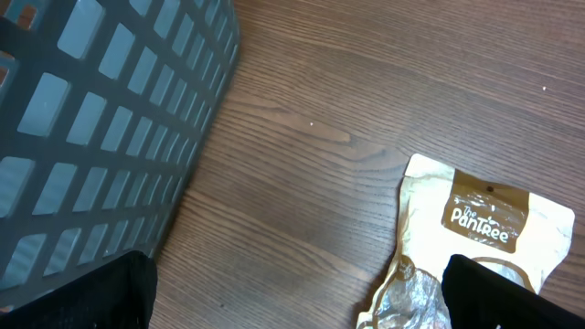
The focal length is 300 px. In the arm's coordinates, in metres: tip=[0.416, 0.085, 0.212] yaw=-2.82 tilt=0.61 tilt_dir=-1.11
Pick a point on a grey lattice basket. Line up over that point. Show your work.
Grey lattice basket: at (116, 65)
Going straight down, the gripper lands at: (311, 228)
Gap right in the image: about -0.093 m
Gap up in the image: about 0.090 m
Image right, in the arm's axes = (cos(yaw), sin(yaw)) = (cos(-2.82), sin(-2.82)) = (-0.949, -0.316)
Image up, in the arm's axes = (-sin(yaw), cos(yaw)) = (0.316, -0.949)
Move = gap right * image right + gap up * image up = -0.093 * (-0.949, -0.316) + 0.090 * (0.316, -0.949) = (0.117, -0.056) m
Goal = tip + move = (0.416, 0.085) + (0.117, -0.056) = (0.533, 0.029) m
Length of the move = sqrt(0.117^2 + (-0.056)^2) = 0.130 m
Already lined up (within 0.02 m)? 0.130 >= 0.02, so no
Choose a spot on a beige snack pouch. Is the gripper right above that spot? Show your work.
Beige snack pouch: at (472, 217)
Going straight down, the gripper lands at: (311, 228)
Gap right in the image: about 0.150 m
Gap up in the image: about 0.013 m
Image right, in the arm's axes = (cos(yaw), sin(yaw)) = (cos(-2.82), sin(-2.82)) = (-0.949, -0.316)
Image up, in the arm's axes = (-sin(yaw), cos(yaw)) = (0.316, -0.949)
Move = gap right * image right + gap up * image up = 0.150 * (-0.949, -0.316) + 0.013 * (0.316, -0.949) = (-0.138, -0.060) m
Goal = tip + move = (0.416, 0.085) + (-0.138, -0.060) = (0.278, 0.025) m
Length of the move = sqrt((-0.138)^2 + (-0.060)^2) = 0.150 m
Lined up (within 0.02 m)? 0.150 >= 0.02, so no
